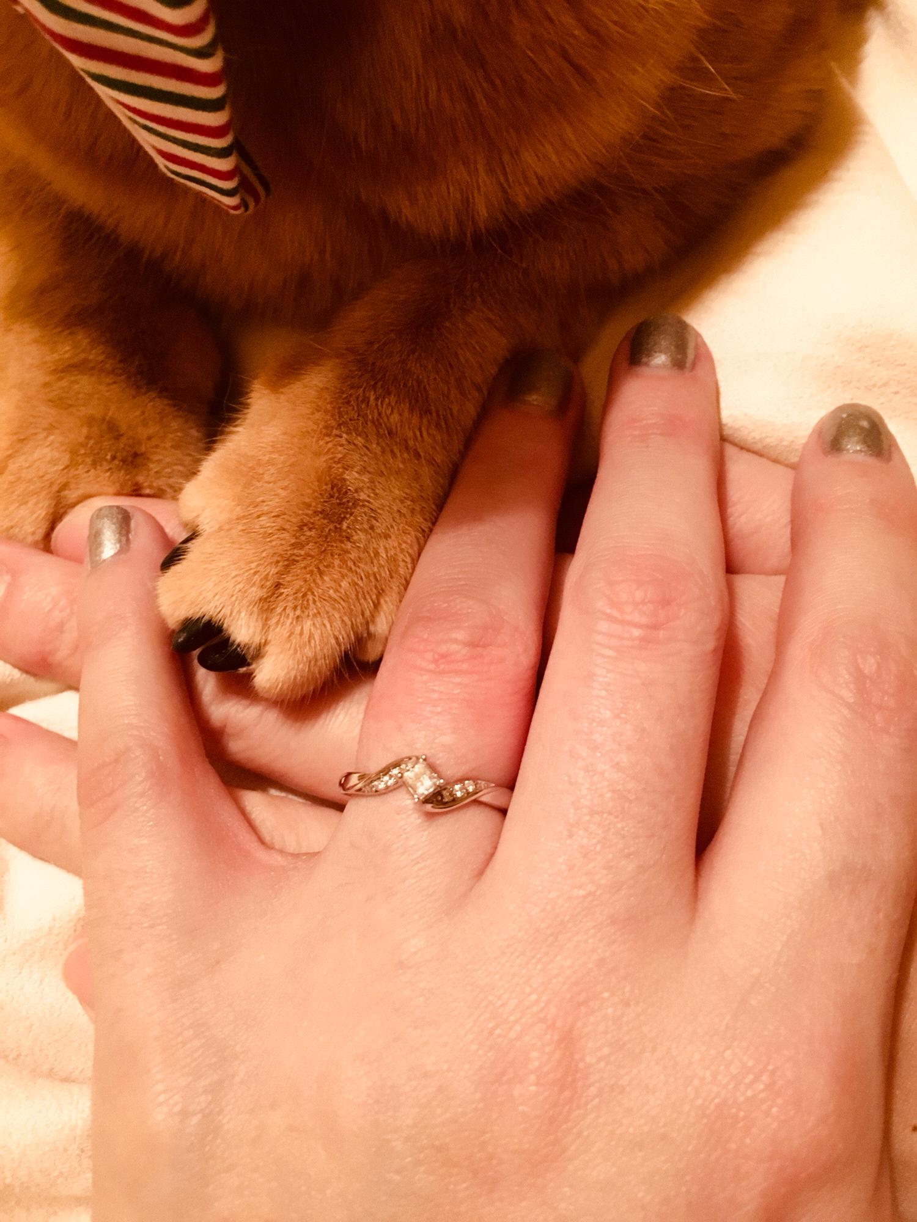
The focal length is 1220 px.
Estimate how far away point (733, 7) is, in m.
0.151
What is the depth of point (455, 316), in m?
0.168
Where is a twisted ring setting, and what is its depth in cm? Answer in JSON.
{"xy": [423, 786], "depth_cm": 13.6}
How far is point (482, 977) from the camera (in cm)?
12.5
